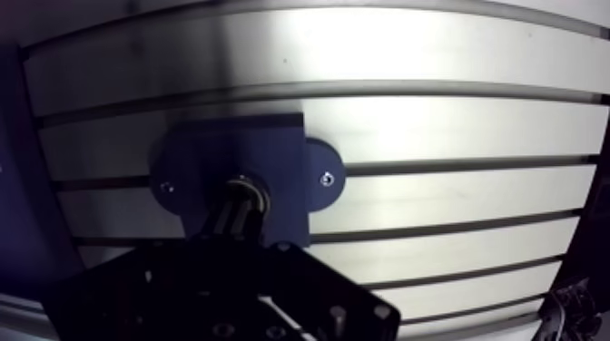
distance camera to the point at (x=512, y=295):
27 cm
the point at (x=174, y=170) depth from viewpoint:
18 cm
the point at (x=193, y=205) distance to camera:
19 cm
camera range to the point at (x=107, y=111):
19 cm
the point at (x=378, y=20) depth:
17 cm
